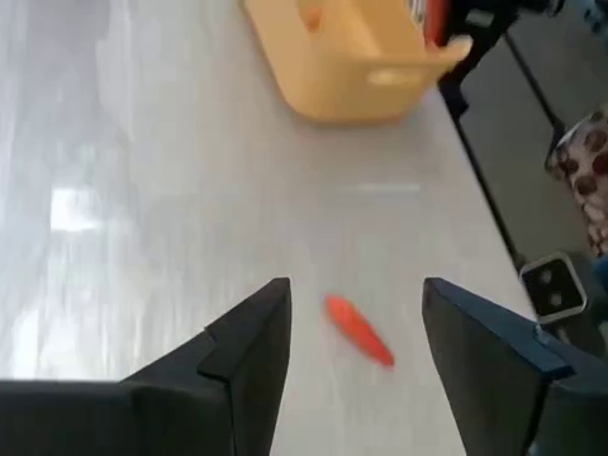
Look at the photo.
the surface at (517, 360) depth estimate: 6.3 cm
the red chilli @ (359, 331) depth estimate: 24.4 cm
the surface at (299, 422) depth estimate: 22.2 cm
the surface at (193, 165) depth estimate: 27.7 cm
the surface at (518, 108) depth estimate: 202.2 cm
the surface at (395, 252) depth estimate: 29.6 cm
